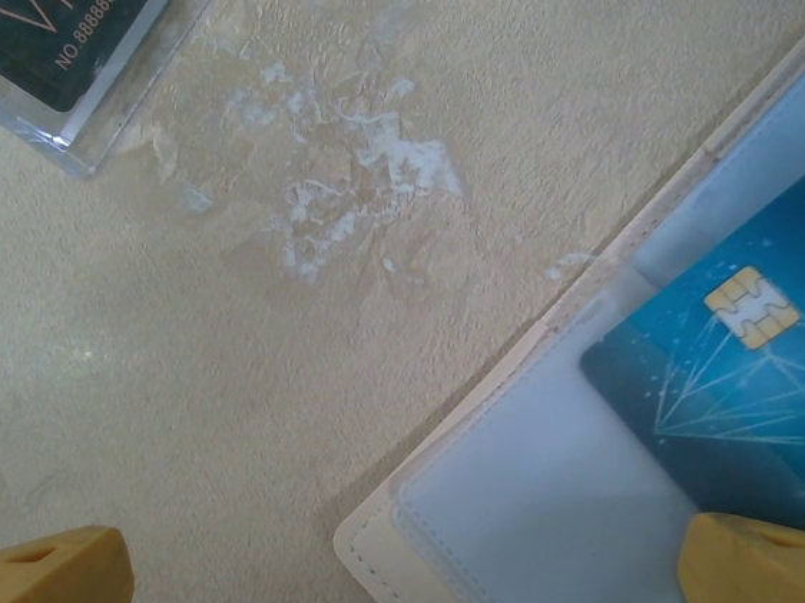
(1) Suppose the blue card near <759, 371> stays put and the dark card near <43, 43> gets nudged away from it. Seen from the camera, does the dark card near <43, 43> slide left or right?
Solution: Left.
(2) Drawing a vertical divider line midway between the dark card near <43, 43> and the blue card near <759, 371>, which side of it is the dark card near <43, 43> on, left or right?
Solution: Left.
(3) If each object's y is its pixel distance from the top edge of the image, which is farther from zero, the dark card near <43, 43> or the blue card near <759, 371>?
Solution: The blue card.
